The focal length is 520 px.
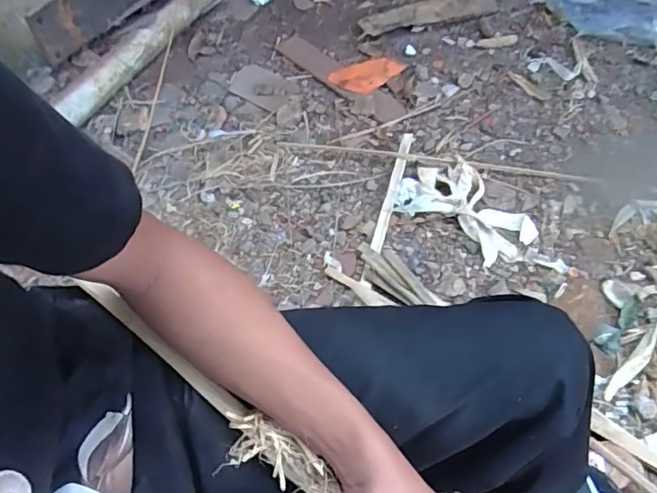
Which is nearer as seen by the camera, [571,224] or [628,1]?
[571,224]

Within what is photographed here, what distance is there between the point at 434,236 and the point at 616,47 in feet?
2.863

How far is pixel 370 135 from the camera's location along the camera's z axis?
1342 millimetres

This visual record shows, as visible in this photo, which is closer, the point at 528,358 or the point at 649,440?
the point at 528,358

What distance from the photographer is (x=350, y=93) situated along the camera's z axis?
1.400 m

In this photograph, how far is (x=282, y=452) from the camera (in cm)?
37.6

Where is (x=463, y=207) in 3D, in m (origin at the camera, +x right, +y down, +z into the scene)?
(0.298, -0.083, 1.135)

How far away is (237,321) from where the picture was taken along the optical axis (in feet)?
1.208

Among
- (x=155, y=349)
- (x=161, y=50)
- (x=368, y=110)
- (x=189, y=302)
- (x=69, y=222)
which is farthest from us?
(x=161, y=50)

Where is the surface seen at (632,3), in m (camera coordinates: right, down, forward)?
(0.916, -0.723, 1.586)

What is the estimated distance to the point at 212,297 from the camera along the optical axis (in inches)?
14.49

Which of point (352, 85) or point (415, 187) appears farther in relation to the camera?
point (352, 85)

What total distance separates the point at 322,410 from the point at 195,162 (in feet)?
3.491

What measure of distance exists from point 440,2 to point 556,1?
0.350 meters

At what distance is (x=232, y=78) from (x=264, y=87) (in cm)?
11.4

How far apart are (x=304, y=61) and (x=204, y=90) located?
29.5 centimetres

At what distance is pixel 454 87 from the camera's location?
4.693 ft

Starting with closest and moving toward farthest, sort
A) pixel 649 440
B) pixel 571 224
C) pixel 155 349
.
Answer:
pixel 155 349 → pixel 649 440 → pixel 571 224

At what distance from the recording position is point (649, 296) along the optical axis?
972mm

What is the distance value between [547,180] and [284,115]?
2.237ft

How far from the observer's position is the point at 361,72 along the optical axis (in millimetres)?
1478

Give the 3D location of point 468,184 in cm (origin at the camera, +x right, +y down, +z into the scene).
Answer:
(31.5, -13.4, 116.0)

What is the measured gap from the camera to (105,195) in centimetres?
30.3
